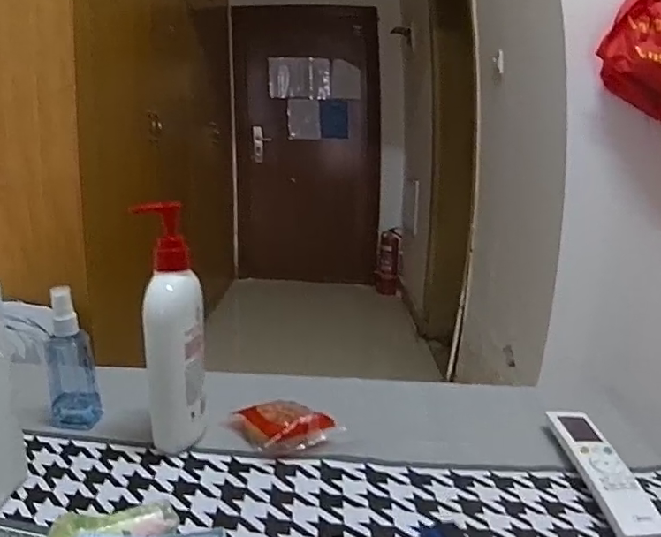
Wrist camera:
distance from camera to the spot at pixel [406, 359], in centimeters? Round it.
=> Somewhere near 267 cm.
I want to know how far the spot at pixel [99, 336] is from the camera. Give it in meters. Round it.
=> It's about 1.53 m away.
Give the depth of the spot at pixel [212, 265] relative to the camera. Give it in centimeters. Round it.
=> About 319 cm from the camera.
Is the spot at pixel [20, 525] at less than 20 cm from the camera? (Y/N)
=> N
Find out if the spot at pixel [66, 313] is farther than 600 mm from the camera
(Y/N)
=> N
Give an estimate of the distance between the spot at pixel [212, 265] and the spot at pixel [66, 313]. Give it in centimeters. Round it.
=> ~281 cm
